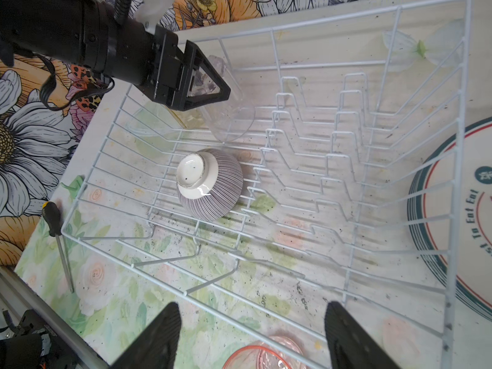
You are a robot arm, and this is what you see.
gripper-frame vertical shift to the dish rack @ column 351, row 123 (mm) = up: 37
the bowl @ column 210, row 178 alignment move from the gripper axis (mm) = left: 56, down: 23
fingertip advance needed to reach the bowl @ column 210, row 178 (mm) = 205
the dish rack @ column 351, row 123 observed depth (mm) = 315
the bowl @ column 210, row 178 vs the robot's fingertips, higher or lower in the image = higher
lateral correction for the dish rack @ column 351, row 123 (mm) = right: 155
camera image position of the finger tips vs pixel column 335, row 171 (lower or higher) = lower
